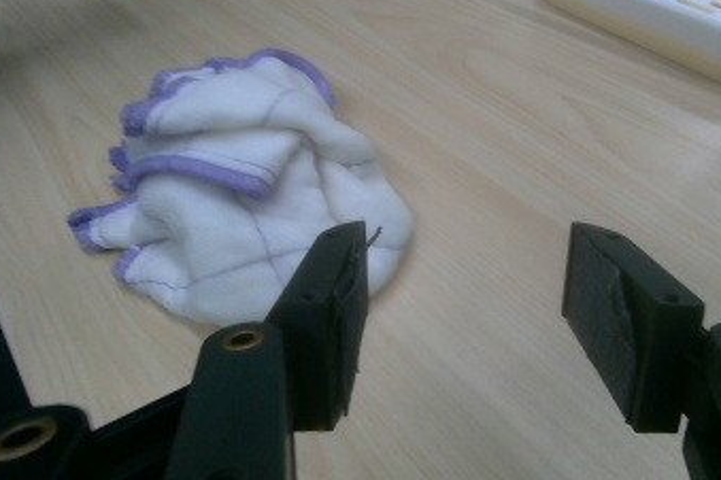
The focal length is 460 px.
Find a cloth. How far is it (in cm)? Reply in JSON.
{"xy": [247, 170], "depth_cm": 16.3}
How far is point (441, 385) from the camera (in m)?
0.157
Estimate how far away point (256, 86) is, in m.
0.179
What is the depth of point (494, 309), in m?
0.173
